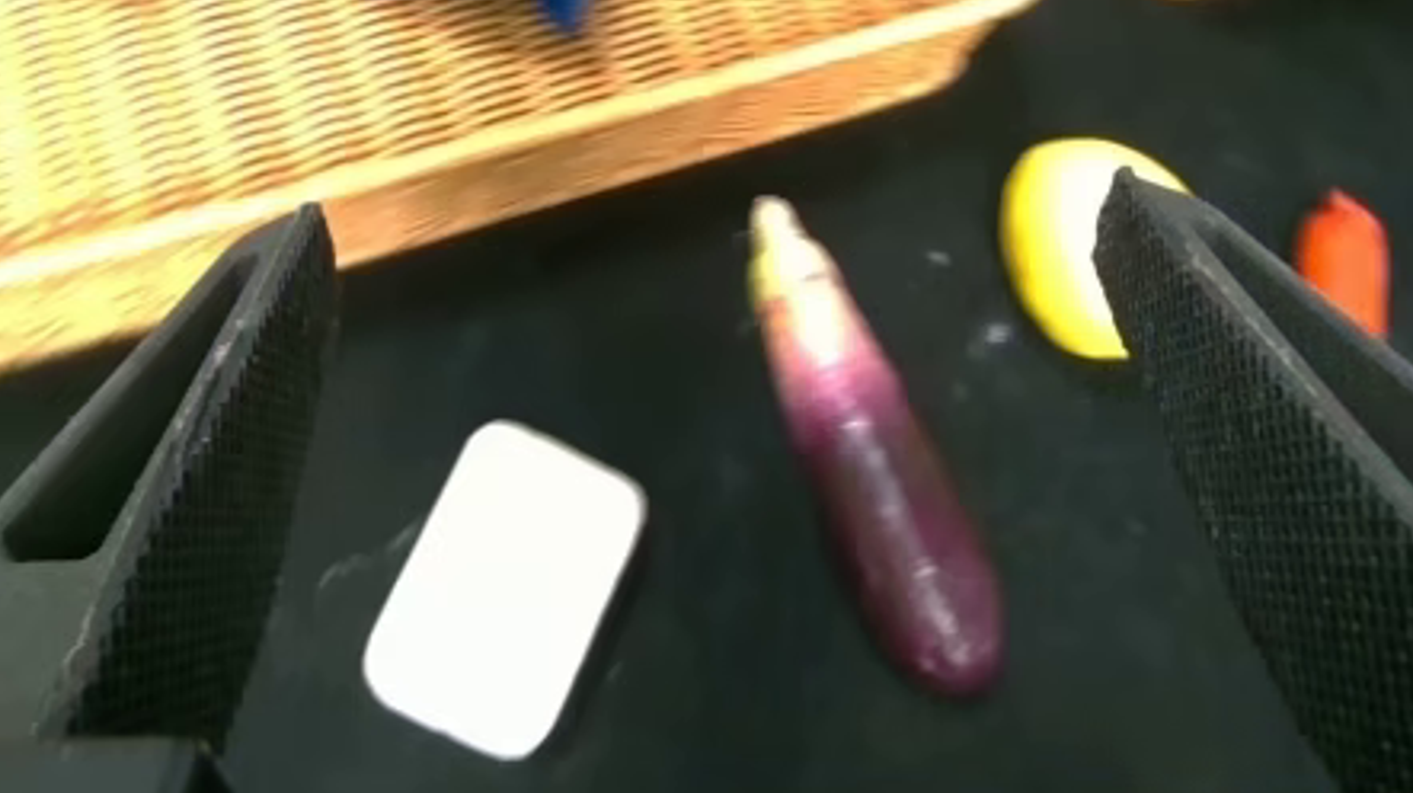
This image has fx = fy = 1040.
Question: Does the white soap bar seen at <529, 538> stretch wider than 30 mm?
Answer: yes

